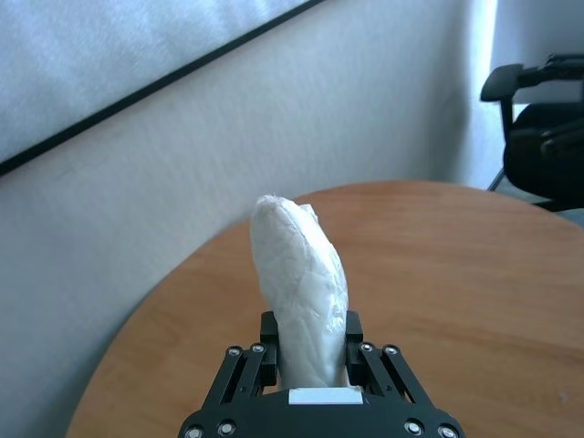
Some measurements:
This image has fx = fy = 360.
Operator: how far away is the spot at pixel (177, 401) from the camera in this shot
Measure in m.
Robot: 0.374 metres.
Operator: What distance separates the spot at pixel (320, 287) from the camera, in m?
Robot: 0.161 metres.
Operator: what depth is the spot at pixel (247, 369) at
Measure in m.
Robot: 0.133 metres.
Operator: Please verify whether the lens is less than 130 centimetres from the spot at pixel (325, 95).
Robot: Yep.
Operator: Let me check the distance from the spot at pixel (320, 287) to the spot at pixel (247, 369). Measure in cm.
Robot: 4.8 centimetres.
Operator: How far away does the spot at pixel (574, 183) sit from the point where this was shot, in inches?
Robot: 35.4 inches.
